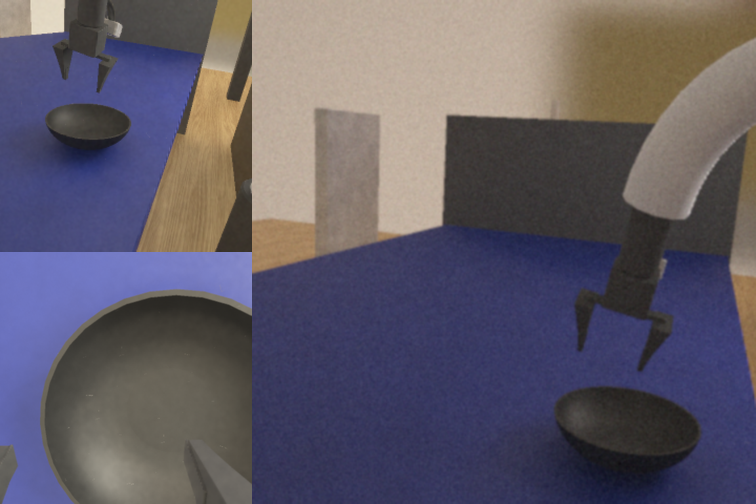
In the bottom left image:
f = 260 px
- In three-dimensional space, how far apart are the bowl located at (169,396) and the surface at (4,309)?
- The distance is about 0.139 m.
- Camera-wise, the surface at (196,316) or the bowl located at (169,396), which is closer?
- The surface at (196,316) sits closer.
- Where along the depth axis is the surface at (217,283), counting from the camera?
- Roughly 0.170 m.
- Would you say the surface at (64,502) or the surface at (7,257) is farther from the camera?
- The surface at (64,502) is further.
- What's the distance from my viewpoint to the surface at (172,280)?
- I'd estimate 0.174 m.
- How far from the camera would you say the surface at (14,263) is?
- About 0.190 m.
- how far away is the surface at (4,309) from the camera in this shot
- It's roughly 0.199 m from the lens.
